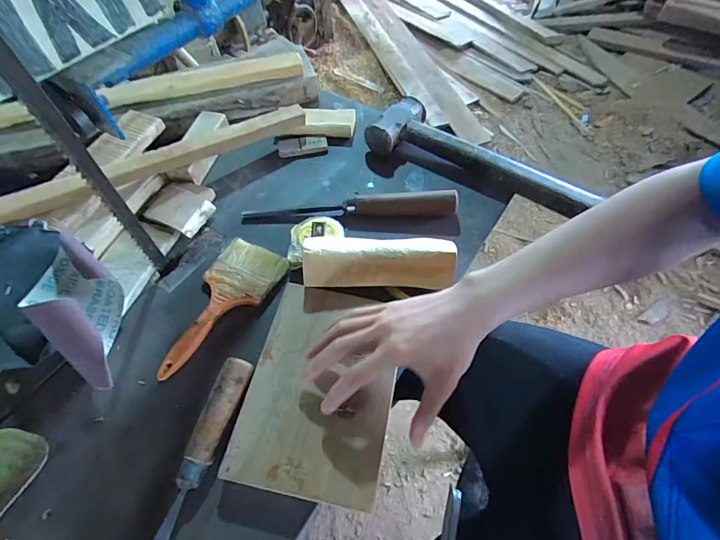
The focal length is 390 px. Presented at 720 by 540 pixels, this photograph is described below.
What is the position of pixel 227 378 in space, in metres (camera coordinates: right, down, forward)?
(-0.133, 0.109, 0.393)

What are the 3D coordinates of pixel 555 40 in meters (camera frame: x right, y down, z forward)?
(1.067, -1.249, 2.132)

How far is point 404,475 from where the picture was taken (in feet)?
3.358

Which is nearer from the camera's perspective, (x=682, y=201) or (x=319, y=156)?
(x=682, y=201)

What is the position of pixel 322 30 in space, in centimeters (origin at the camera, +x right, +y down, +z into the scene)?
(-21.4, -137.2, 224.3)

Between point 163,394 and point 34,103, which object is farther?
point 163,394

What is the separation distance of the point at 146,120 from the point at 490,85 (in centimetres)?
189.2

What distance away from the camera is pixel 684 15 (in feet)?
5.405

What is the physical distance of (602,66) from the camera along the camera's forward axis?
1974mm

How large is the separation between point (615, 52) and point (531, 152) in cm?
80.8

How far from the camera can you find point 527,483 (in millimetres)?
414

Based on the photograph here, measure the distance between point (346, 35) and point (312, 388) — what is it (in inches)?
95.14

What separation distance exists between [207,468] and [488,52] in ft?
8.000

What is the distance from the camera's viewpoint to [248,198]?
0.573 metres

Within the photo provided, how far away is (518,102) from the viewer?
195.3 centimetres

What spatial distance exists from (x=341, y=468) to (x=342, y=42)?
2408 millimetres

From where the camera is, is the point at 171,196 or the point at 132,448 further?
the point at 171,196

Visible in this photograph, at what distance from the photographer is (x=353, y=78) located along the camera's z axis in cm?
207.8

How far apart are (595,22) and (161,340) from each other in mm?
2612

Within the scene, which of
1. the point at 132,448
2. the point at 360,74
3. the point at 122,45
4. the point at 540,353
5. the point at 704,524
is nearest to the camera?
the point at 704,524

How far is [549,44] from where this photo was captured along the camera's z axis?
2128 millimetres

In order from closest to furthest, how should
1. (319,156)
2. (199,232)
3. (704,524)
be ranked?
1. (704,524)
2. (199,232)
3. (319,156)

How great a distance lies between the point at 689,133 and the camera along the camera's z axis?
1.670 m
